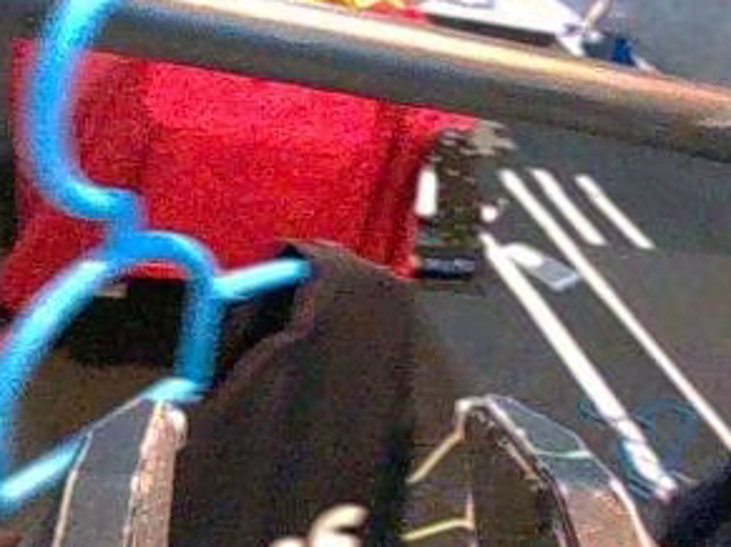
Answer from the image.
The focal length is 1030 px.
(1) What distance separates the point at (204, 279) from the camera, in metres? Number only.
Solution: 0.25
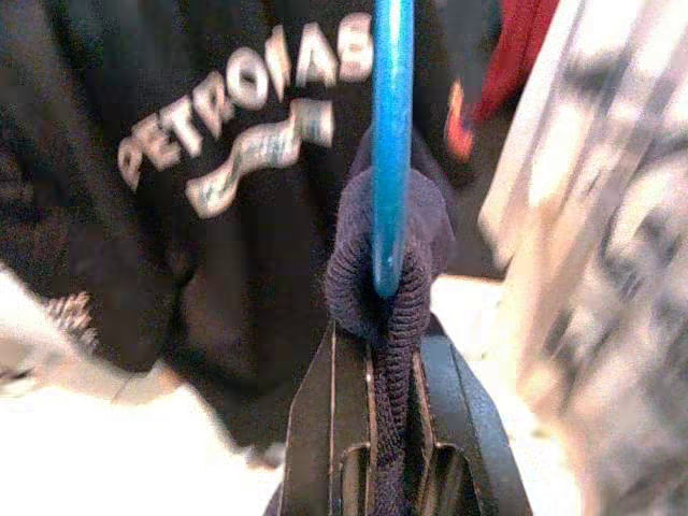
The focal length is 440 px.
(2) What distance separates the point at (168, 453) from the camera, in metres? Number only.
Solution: 0.89
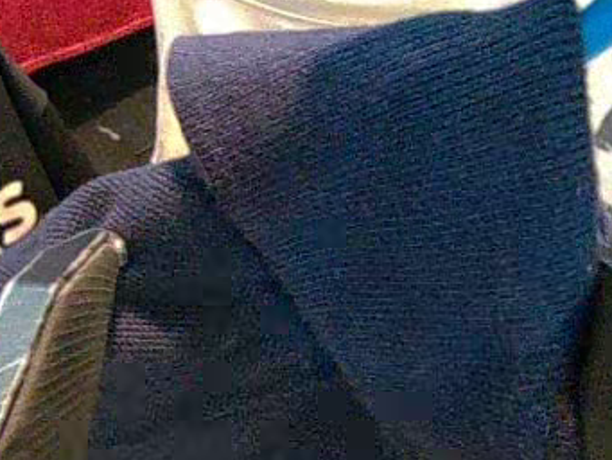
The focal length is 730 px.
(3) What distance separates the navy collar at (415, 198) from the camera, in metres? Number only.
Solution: 0.09
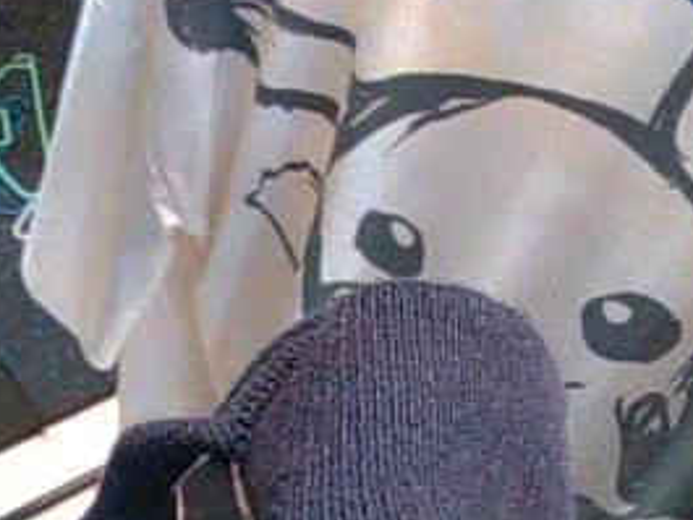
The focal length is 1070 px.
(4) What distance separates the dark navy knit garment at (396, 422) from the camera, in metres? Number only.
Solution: 0.09
